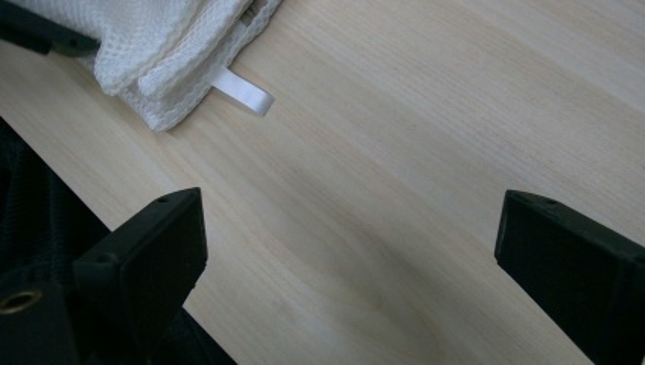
(1) What distance separates the surface at <20, 204> from the camera?
[A] 20.3cm [B] 39.0cm
Solution: A
(2) What distance separates the surface at <291, 180> from the camera?
[A] 10.4cm [B] 15.4cm [C] 33.6cm [D] 22.7cm
Solution: B
(3) What distance separates the surface at <279, 183> from the camera?
[A] 5.6cm [B] 3.4cm [C] 9.3cm [D] 15.5cm
Solution: D
(4) What distance separates the surface at <213, 244> from the camera?
[A] 5.6cm [B] 11.2cm [C] 7.9cm [D] 15.7cm
Solution: D
(5) What distance separates the surface at <624, 26> from the camera?
[A] 62.5cm [B] 13.6cm [C] 29.2cm
Solution: B
(6) What distance separates the surface at <361, 145> from the camera?
[A] 8.8cm [B] 15.0cm
Solution: B
(7) Please tell me the depth of the surface at <134, 119> as seen from the camera.
[A] 10.4cm [B] 17.4cm
Solution: B
(8) The surface at <291, 180> to the surface at <361, 145>, how far?
[A] 3.6cm [B] 1.1cm [C] 1.9cm [D] 6.6cm
Solution: A
